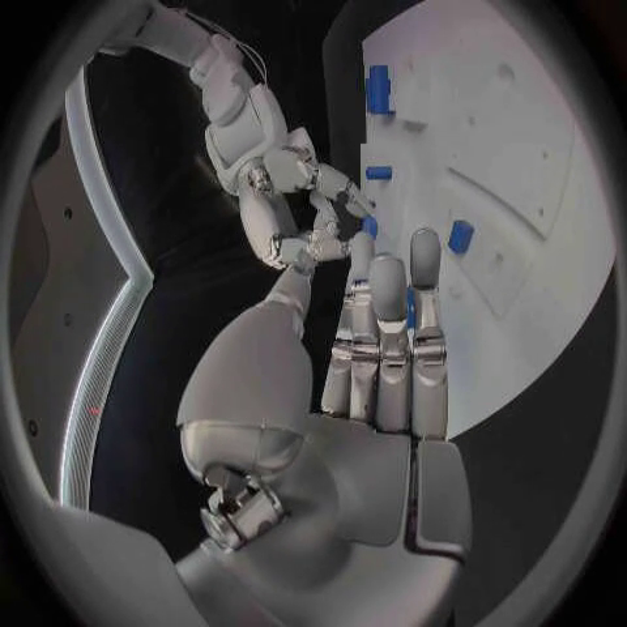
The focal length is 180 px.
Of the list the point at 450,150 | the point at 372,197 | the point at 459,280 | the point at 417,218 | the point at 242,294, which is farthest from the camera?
the point at 242,294

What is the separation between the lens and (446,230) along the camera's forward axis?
15.1 centimetres

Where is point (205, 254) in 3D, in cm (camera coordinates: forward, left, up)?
(121.6, 86.6, 38.1)

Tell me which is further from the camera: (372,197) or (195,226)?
(195,226)

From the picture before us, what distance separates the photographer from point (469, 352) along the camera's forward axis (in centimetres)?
14.6

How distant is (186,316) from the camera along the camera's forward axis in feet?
3.022

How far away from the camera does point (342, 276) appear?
907mm

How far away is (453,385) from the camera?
17.5 cm

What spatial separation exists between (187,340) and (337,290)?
0.847m

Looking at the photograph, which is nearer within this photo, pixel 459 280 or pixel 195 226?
pixel 459 280

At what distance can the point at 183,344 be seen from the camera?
815 mm

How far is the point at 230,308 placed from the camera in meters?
0.901

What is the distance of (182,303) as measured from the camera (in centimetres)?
99.1

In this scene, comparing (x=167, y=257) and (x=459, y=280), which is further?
(x=167, y=257)

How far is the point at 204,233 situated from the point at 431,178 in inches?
55.24

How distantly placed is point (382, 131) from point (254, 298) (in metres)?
0.840

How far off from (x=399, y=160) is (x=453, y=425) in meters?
0.305

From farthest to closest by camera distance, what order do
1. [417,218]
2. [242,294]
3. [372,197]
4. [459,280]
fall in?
[242,294], [372,197], [417,218], [459,280]

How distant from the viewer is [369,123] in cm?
25.1

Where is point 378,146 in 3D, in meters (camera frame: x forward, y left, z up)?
(0.246, -0.111, 0.234)

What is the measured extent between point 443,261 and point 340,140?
47.7 centimetres

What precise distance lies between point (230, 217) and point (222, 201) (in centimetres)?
10.5

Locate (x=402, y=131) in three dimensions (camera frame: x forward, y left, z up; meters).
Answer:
(0.173, -0.120, 0.199)
